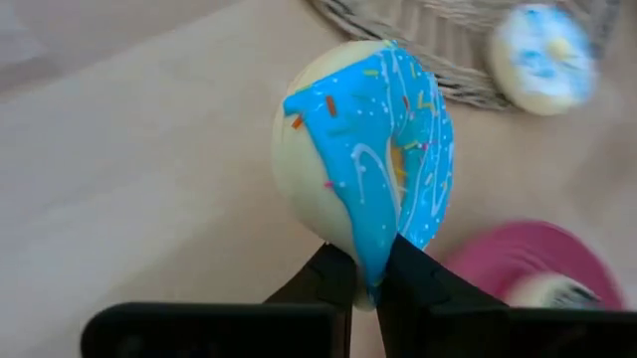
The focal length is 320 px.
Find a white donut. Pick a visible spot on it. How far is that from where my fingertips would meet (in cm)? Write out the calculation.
Where the fingertips would meet: pixel (351, 238), depth ≈ 11.0 cm
White donut: pixel (540, 59), depth ≈ 22.3 cm
Ahead = object depth - fingertip depth = 22.3 - 11.0 = 11.3 cm
Right of the fingertips ≈ 14.3 cm
Down from the fingertips ≈ -10.5 cm
Total distance = √(ahead² + right² + down²) = √(11.3² + 14.3² + (-10.5)²) = 21.0 cm
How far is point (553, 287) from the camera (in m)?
0.20
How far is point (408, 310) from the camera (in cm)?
6.1
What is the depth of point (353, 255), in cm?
8.1
